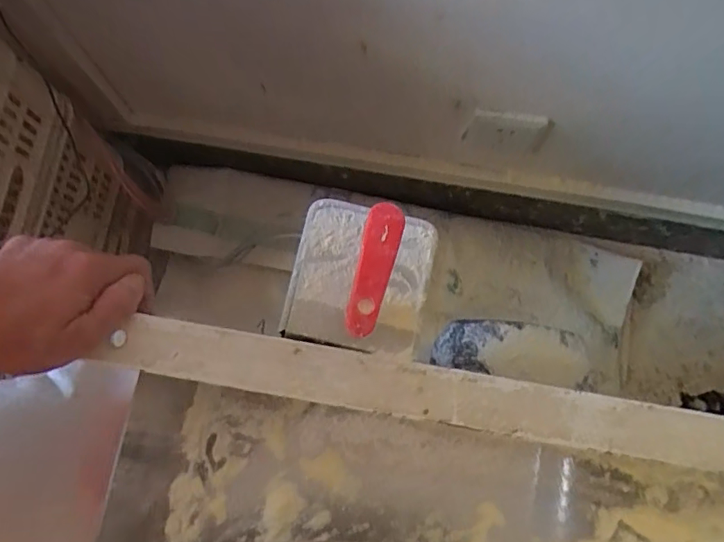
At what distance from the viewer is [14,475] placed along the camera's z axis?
44.6cm

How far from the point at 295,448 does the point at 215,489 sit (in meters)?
0.06

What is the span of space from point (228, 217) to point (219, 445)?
57.3cm

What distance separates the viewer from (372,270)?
1.037ft

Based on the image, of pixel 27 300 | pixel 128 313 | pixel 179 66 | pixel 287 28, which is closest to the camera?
pixel 27 300

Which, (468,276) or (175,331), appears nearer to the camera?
(175,331)

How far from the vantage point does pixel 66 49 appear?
25.48 inches

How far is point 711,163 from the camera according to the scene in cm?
74.5

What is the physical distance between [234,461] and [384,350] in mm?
136

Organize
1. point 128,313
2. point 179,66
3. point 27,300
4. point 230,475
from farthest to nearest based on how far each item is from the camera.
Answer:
point 179,66 > point 230,475 > point 128,313 > point 27,300

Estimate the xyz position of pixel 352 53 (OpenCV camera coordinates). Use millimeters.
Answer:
(-10, -236, 592)

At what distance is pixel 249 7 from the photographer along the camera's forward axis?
467 mm

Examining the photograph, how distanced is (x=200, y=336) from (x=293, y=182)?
1.964 feet

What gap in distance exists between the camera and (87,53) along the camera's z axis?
0.67 m

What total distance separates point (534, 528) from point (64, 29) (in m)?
0.69

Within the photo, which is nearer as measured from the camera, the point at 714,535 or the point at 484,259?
the point at 714,535

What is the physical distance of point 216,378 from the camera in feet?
1.10

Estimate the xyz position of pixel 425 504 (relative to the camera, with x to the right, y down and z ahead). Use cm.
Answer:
(4.4, 16.4, 38.0)

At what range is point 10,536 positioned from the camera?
44.5 centimetres

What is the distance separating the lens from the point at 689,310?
3.229 ft

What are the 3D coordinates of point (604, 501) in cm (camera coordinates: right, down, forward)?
(17.2, 16.4, 38.4)

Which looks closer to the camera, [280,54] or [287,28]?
[287,28]

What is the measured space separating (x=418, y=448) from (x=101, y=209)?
2.177ft
